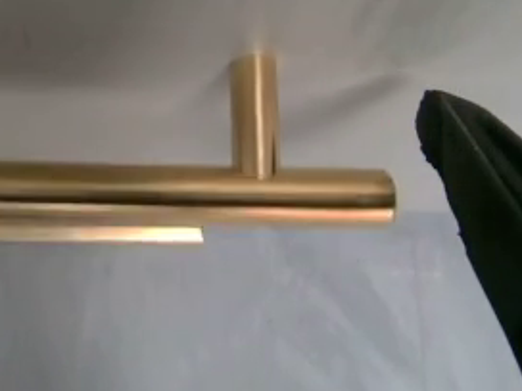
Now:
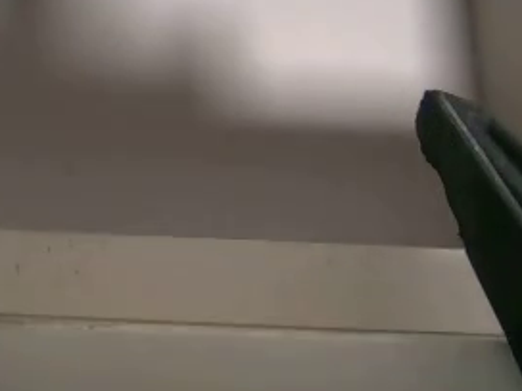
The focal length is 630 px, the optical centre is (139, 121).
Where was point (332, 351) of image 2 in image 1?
out of view
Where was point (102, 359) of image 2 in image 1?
out of view
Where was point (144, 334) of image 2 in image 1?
out of view
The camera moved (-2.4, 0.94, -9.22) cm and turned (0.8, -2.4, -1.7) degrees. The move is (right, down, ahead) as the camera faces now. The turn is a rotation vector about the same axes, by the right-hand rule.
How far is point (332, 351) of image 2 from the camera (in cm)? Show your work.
Match in image 1: out of view, so can't triangulate
Depth by eye ≈ 11.2 cm
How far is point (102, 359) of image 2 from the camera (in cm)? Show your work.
Match in image 1: out of view, so can't triangulate
Depth by eye ≈ 11.0 cm
